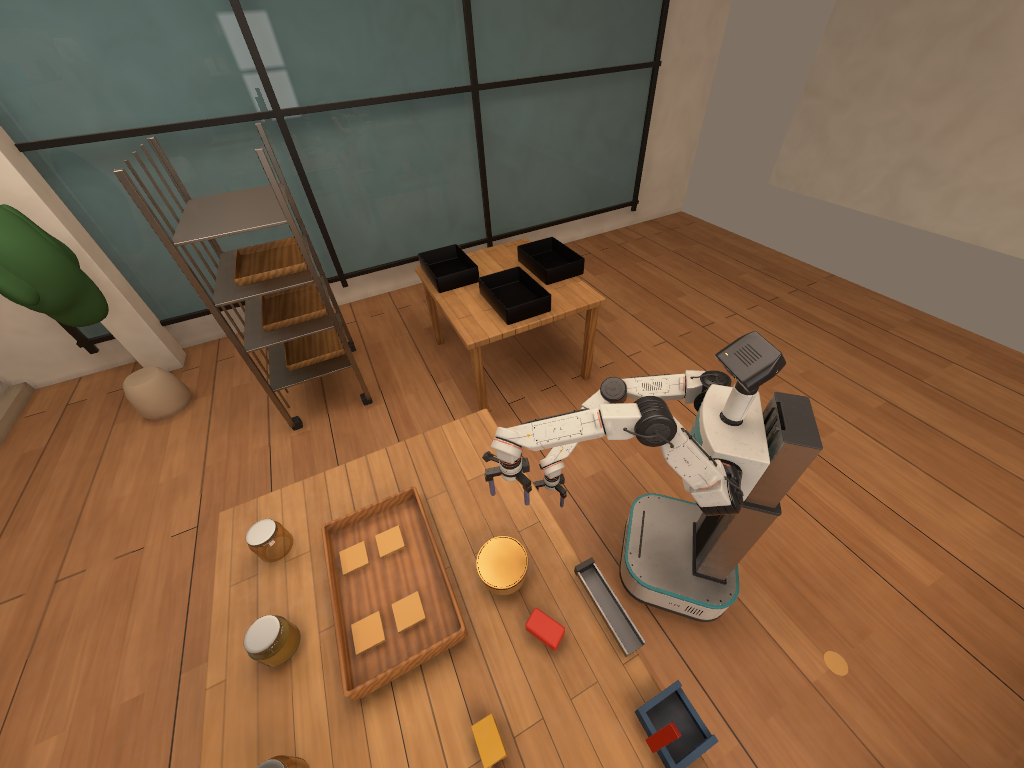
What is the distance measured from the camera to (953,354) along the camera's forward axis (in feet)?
10.11

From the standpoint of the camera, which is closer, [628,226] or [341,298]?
[341,298]

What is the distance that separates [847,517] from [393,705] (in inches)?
97.26

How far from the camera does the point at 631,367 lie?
3.18m

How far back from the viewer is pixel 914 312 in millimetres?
3502

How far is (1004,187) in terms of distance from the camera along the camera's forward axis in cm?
401.2

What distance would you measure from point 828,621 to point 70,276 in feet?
15.00

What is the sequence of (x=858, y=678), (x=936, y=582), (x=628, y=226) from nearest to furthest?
(x=858, y=678)
(x=936, y=582)
(x=628, y=226)

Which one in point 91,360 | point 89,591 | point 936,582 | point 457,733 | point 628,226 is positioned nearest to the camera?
point 457,733

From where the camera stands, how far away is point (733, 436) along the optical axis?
1.21 metres

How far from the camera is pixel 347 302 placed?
415.6 cm

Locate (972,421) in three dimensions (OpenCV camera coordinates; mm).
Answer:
(3090, 252, 2603)

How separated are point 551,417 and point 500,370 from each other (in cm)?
219.6

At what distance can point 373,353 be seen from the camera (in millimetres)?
3500

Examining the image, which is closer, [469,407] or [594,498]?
[594,498]

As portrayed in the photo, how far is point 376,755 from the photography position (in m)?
1.03

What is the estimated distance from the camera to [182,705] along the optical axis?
67.95 inches

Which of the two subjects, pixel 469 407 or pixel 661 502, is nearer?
pixel 661 502

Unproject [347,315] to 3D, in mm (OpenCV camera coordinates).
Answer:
(-1689, -703, 3984)

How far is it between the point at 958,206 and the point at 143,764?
7913 mm

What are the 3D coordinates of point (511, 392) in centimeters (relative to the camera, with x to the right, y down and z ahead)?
(-0.4, 6.7, 304.2)

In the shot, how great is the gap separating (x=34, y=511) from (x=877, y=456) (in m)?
5.39

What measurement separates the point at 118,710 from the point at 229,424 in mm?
1729
